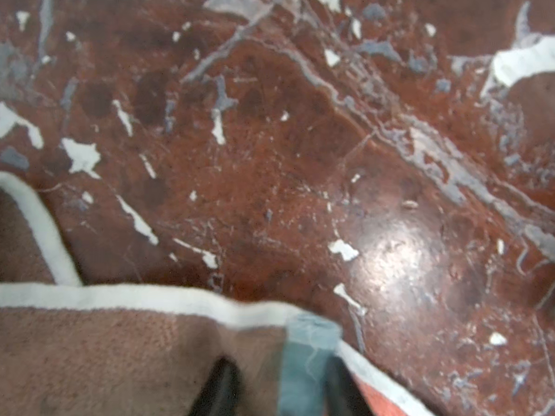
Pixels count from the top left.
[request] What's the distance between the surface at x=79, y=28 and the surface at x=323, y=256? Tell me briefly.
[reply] My estimate is 9.3 centimetres.
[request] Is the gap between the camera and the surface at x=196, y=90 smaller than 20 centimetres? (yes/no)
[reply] yes
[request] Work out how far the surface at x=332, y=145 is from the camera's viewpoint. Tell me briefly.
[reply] 9.0 centimetres, roughly.
